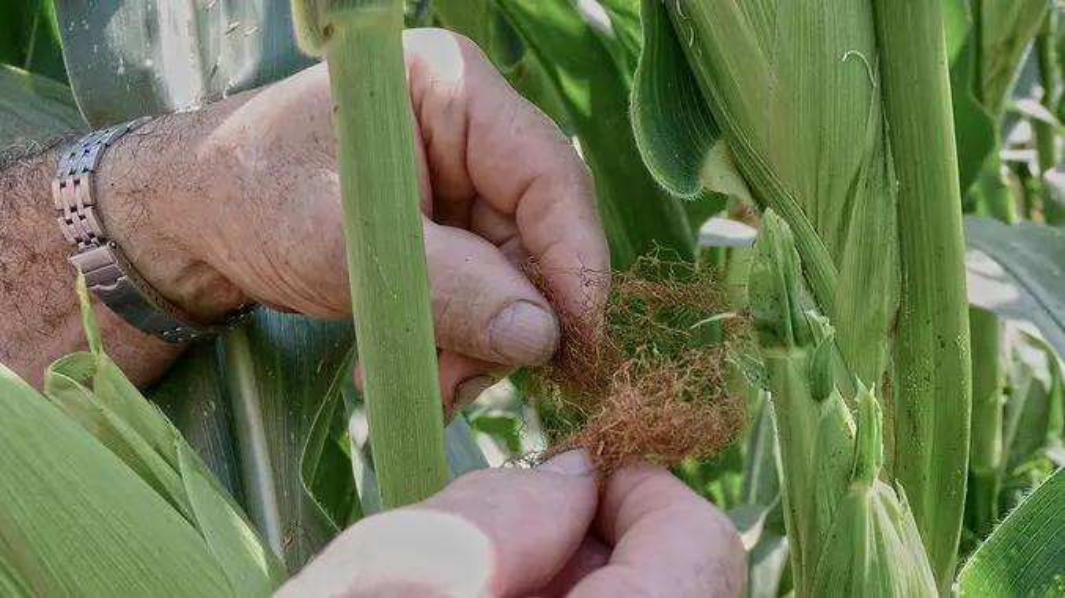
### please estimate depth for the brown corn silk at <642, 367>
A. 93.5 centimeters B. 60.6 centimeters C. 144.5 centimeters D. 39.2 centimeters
D. 39.2 centimeters

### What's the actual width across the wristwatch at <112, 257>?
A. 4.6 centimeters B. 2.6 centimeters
A. 4.6 centimeters

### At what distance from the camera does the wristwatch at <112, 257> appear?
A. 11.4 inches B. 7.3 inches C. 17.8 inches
C. 17.8 inches

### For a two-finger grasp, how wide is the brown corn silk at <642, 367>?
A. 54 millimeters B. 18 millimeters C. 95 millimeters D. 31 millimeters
A. 54 millimeters

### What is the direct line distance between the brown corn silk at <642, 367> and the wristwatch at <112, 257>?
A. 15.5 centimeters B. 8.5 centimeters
A. 15.5 centimeters

